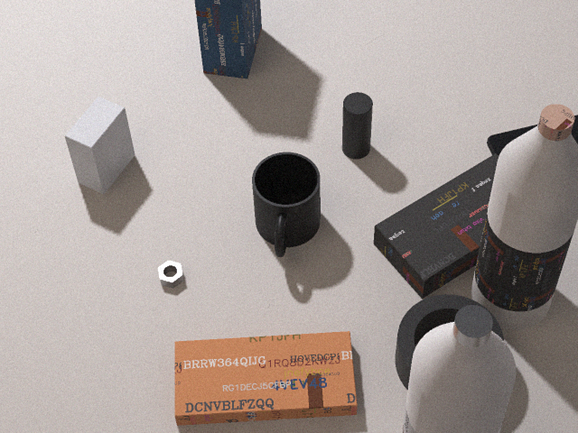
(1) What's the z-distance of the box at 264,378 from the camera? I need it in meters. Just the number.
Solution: 1.2
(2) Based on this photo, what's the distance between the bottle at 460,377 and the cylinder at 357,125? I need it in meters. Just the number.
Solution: 0.5
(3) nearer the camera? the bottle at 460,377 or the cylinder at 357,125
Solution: bottle
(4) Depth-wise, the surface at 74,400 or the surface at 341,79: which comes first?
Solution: surface at 74,400
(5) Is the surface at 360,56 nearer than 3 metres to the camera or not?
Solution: Yes.
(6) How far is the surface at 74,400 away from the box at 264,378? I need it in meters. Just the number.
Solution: 0.2
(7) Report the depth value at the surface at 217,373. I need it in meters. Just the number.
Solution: 1.2
